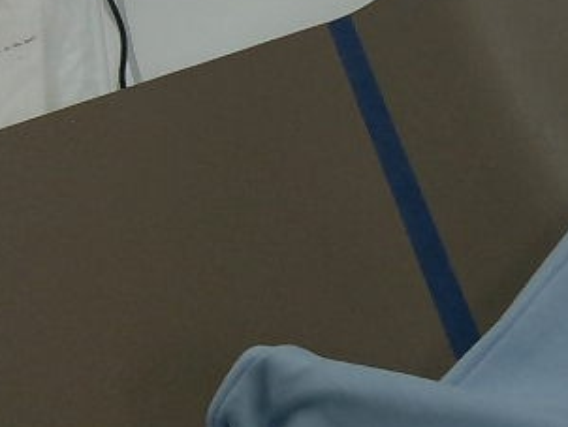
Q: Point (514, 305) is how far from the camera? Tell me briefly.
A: About 28.0 centimeters from the camera.
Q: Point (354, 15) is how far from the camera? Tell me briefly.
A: About 36.5 centimeters from the camera.
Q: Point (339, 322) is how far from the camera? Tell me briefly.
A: About 29.7 centimeters from the camera.
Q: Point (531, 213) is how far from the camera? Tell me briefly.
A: About 30.1 centimeters from the camera.
